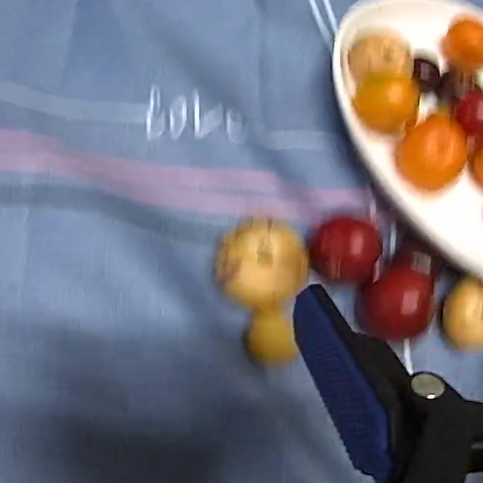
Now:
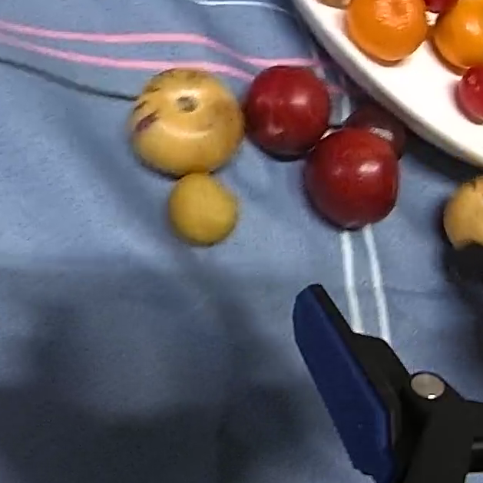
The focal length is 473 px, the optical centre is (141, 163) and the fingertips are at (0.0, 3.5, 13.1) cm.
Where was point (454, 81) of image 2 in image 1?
out of view
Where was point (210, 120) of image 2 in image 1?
[283, 271]
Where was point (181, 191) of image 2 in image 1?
[257, 322]
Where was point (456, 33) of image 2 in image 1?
out of view
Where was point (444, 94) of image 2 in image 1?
[479, 219]
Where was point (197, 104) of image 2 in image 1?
[274, 258]
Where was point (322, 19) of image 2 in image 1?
[377, 159]
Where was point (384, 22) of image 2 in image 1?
[429, 160]
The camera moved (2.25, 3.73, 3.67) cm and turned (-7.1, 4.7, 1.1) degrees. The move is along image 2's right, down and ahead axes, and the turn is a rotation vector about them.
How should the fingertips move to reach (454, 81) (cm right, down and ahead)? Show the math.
In image 1: out of view, so can't triangulate
Depth by eye ≈ 22.6 cm
Right of the camera ≈ 18.0 cm
Down from the camera ≈ -4.7 cm
Offset = (right, down, depth) - fingertips = (18.0, -4.7, 22.6) - (0.0, 3.5, 13.1) = (18.0, -8.2, 9.5) cm
Between the fingers? no
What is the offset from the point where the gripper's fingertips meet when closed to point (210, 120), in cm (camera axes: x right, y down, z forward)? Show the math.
In image 1: (283, 271)
Lens distortion: small
Corrected for the turn = (283, 271) rotated by (7.1, -4.7, -1.1) degrees = (241, 207)
Shift in y = 207 - 120 = 87 px
Pixels from centre = 207 - 163 = 44 px
Depth = (focal length * move down - pixels from centre * move ahead) / shift = (473 * 3.73 - 44 * 3.67) / 87 = (1764.29 - 161.48) / 87 = 1602.81 / 87 = 18.4 cm
Right of the camera = (x - centre x) * depth / focal length = (210 - 141) * 18.4 / 473 = 2.7 cm
Down from the camera = (y - centre y) * depth / focal length = (120 - 163) * 18.4 / 473 = -1.7 cm
Offset = (right, down, depth) - fingertips = (2.7, -1.7, 18.4) - (0.0, 3.5, 13.1) = (2.7, -5.2, 5.3) cm
Between the fingers? no
